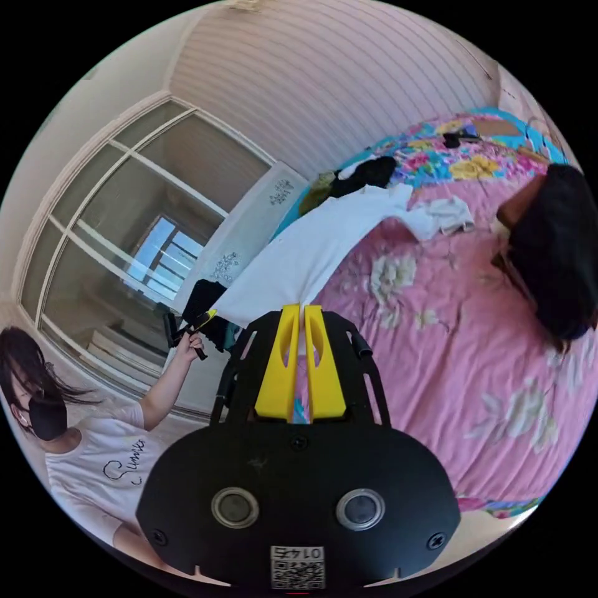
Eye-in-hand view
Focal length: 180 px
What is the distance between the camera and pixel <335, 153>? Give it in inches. approximately 55.5 in
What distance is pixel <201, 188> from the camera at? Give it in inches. approximately 56.3 in
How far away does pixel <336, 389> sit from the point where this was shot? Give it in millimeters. approximately 66 mm
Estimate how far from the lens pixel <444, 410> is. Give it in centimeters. approximately 23.3 cm
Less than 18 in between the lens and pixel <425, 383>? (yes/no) yes
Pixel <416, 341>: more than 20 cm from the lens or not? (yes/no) yes
